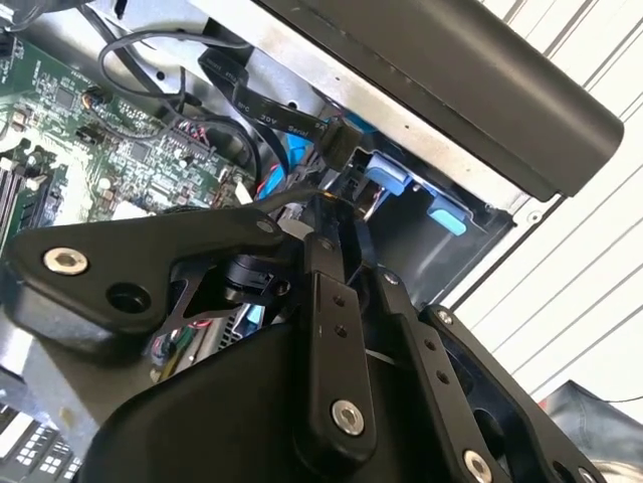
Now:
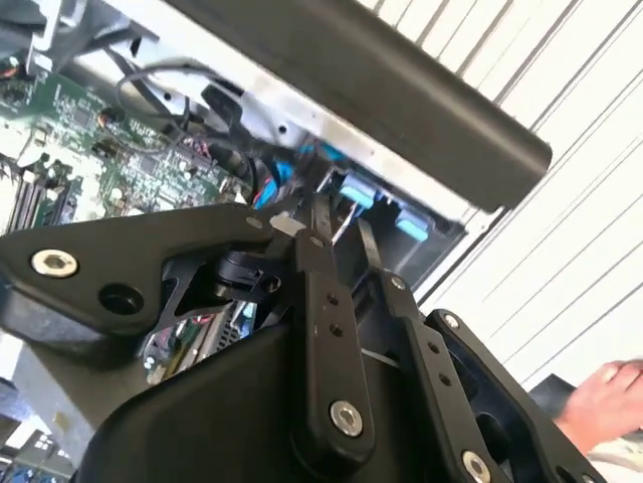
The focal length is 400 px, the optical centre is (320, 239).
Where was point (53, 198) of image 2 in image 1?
[34, 188]
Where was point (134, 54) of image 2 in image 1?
[119, 16]
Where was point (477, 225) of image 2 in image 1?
[528, 215]
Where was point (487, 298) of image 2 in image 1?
[506, 298]
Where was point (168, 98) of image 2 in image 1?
[161, 77]
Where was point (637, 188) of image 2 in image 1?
out of view
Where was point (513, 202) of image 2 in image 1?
[574, 188]
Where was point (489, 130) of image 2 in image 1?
[550, 99]
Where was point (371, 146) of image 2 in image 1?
[404, 119]
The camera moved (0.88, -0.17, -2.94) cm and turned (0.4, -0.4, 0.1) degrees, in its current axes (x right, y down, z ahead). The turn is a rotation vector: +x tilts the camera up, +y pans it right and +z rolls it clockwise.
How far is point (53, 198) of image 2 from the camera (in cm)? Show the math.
Same point in image 1: (34, 188)
Lens distortion: small
Without the rotation = (34, 188) rotated by (-0.4, 0.4, -0.1) degrees = (38, 192)
Disparity in x = 38 - 53 = -15 px
Pixels from centre = 38 - 320 = -282 px
Depth = (focal length * move right - pixels from centre * move ahead) / disparity = (400 * 0.88 - (-282) * (-2.94)) / (-15) = (352 - 829.08) / (-15) = -477.08 / (-15) = 31.8 cm
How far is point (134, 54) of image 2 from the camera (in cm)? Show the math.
Same point in image 1: (119, 16)
Lens distortion: small
Without the rotation = (119, 16) rotated by (-0.4, 0.4, -0.1) degrees = (123, 21)
Disparity in y = 21 - 54 = -33 px
Pixels from centre = 21 - 239 = -218 px
Depth = (focal length * move down - pixels from centre * move ahead) / disparity = (400 * (-0.17) - (-218) * (-2.94)) / (-33) = (-68 - 640.92) / (-33) = -708.92 / (-33) = 21.5 cm
